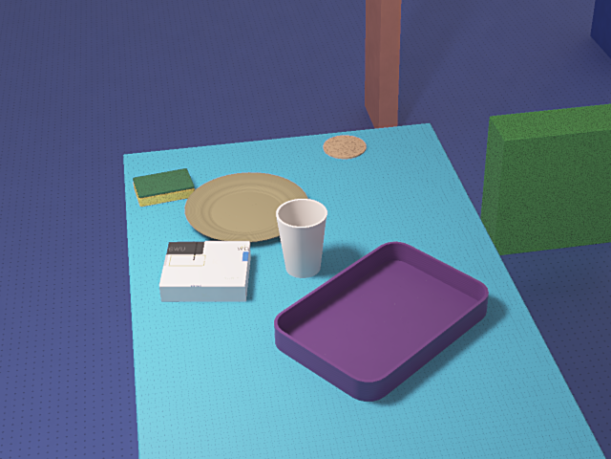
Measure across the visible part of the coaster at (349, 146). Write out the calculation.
Actual size ~ 8.4 cm
Edge pixels: (324, 146), (366, 146)
Size in pixels = 366 - 324 = 42 px
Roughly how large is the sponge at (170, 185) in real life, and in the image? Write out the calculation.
Actual size ~ 10.6 cm
Edge pixels: (135, 192), (192, 182)
Size in pixels = sqrt((192 - 135)**2 + (192 - 182)**2) = 58 px
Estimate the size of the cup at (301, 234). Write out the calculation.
Actual size ~ 13.2 cm
Edge pixels: (301, 199), (301, 277)
Size in pixels = 277 - 199 = 78 px
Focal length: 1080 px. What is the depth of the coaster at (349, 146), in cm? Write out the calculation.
Depth = focal length * actual size / size in pixels = 1080 * 8.4 / 42 = 216.0 cm
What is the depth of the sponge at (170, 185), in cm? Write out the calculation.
Depth = focal length * actual size / size in pixels = 1080 * 10.6 / 58 = 197.4 cm
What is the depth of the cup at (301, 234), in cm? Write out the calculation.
Depth = focal length * actual size / size in pixels = 1080 * 13.2 / 78 = 182.8 cm
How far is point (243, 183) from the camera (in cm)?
205.0
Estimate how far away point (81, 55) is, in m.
4.349
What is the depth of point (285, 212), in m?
1.813
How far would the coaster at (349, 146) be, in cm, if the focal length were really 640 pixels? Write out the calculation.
Depth = focal length * actual size / size in pixels = 640 * 8.4 / 42 = 128.0 cm
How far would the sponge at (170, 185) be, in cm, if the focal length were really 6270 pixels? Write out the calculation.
Depth = focal length * actual size / size in pixels = 6270 * 10.6 / 58 = 1145.9 cm
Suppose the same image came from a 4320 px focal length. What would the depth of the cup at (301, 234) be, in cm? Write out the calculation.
Depth = focal length * actual size / size in pixels = 4320 * 13.2 / 78 = 731.1 cm
